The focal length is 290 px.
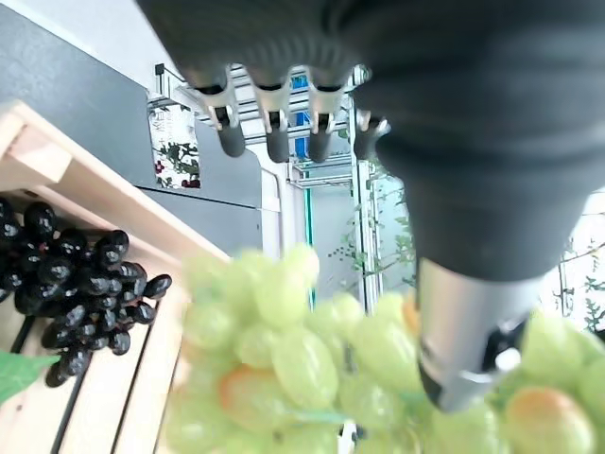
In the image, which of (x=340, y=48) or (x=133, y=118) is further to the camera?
(x=133, y=118)

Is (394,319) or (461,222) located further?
(394,319)

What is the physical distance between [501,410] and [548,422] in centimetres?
1.3

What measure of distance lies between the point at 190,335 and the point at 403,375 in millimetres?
86

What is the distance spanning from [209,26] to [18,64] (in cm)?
29.4

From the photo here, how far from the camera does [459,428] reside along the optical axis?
0.343 ft

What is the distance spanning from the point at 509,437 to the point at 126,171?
39.7 centimetres

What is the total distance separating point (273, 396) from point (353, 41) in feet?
0.378

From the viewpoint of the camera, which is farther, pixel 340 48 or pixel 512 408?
pixel 512 408

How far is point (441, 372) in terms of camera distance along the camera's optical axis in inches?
3.13

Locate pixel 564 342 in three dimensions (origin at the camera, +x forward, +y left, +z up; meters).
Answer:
(0.107, -0.092, -0.036)

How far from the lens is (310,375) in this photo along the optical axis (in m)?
0.111

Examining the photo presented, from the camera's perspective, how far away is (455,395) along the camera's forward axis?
81 millimetres

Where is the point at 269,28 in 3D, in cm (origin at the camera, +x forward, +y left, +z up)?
(6.3, 0.8, 4.6)

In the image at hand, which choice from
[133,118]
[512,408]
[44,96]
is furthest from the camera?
[133,118]

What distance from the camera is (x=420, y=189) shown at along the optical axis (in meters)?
0.060

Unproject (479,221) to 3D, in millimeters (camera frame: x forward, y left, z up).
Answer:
(56, -32, 4)

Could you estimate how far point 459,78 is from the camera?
0.154 ft

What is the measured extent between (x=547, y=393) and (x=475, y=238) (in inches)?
3.31

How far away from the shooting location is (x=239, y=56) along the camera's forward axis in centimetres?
7.5

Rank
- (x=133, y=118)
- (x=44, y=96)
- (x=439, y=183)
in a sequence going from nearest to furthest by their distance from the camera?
(x=439, y=183) → (x=44, y=96) → (x=133, y=118)

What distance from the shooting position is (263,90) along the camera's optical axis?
0.132m

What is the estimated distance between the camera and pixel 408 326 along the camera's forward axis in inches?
4.48
